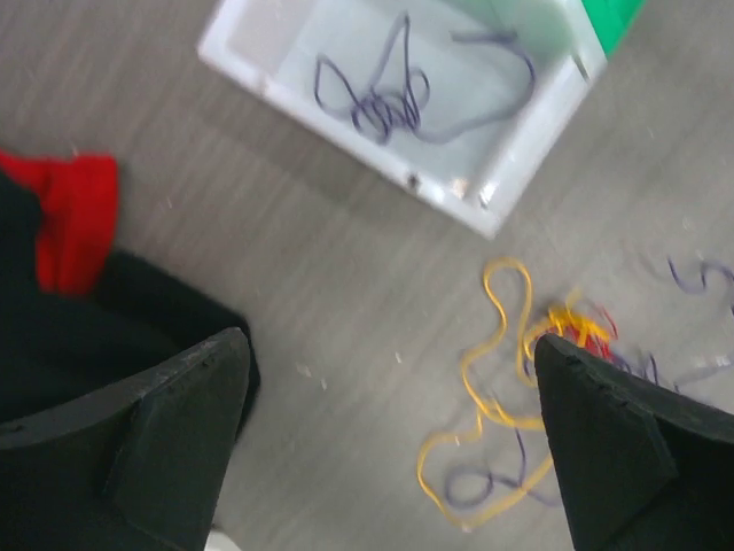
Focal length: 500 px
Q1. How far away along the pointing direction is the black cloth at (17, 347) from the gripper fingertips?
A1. 0.3 inches

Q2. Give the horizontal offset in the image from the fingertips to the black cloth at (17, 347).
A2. Left: 5.0 inches

